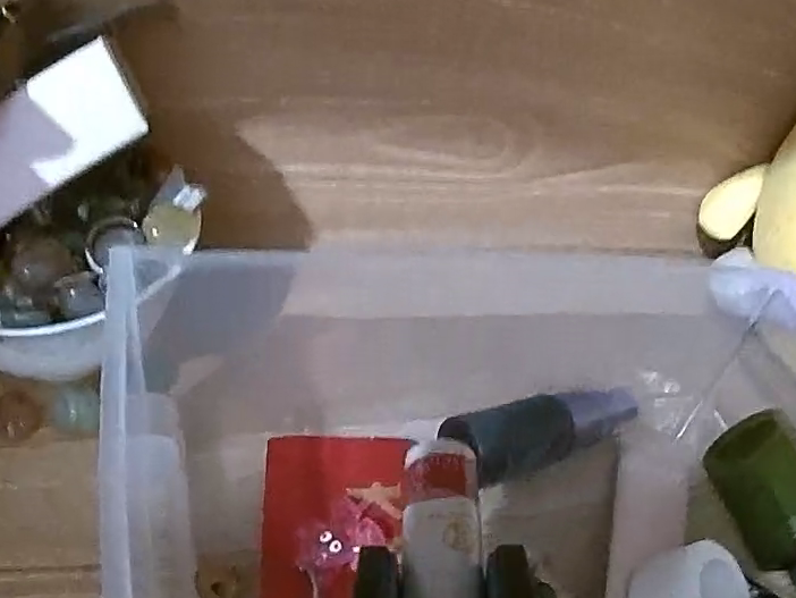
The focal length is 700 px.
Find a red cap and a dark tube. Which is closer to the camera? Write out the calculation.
Red cap: at (443, 473), depth ≈ 13.8 cm
Dark tube: at (539, 427), depth ≈ 23.9 cm
Comparison: 13.8 < 23.9
Closer to the camera: red cap
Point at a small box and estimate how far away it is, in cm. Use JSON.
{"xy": [34, 137], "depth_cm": 17.0}
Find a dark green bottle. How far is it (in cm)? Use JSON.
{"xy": [771, 500], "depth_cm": 23.6}
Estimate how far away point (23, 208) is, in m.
0.18
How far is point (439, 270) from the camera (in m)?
0.21
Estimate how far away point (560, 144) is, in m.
0.33
